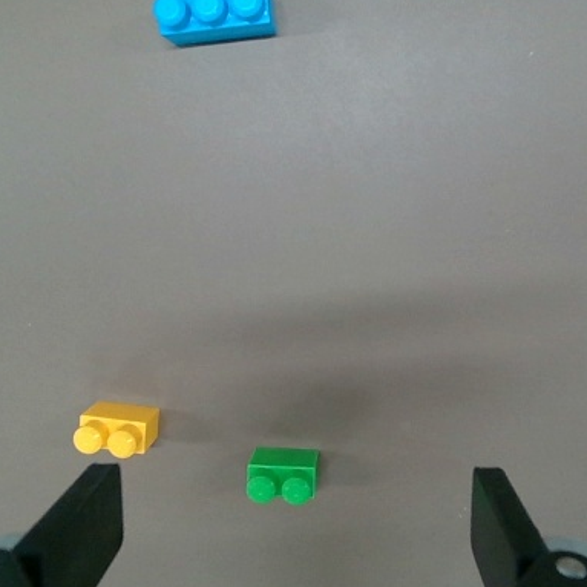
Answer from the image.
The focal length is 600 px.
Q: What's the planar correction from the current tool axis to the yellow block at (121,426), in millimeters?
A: left: 187 mm, down: 127 mm
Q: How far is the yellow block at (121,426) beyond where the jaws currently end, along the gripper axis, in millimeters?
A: 366 mm
